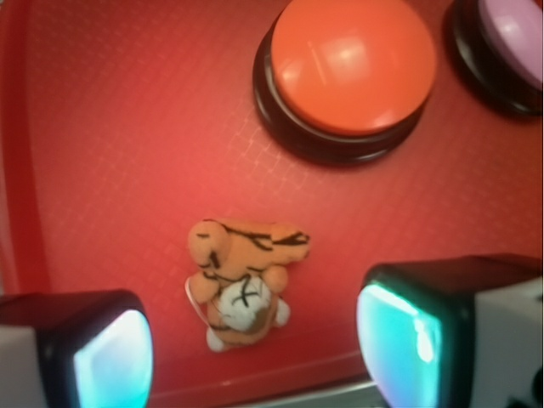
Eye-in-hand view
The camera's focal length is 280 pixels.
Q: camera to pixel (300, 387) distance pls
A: roughly 12.6 cm
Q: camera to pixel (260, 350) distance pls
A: roughly 13.6 cm
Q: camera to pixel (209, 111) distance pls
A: roughly 15.2 cm
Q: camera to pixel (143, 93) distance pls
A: roughly 15.5 cm
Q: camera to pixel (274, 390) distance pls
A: roughly 12.6 cm
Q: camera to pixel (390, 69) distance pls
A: roughly 11.6 cm
